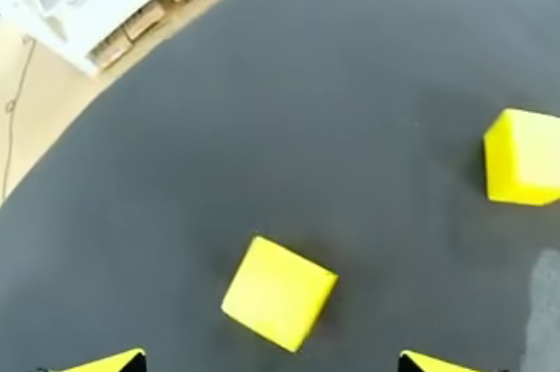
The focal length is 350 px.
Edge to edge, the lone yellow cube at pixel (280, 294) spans 1.3 inches.
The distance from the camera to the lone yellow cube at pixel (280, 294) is 4.6 inches.
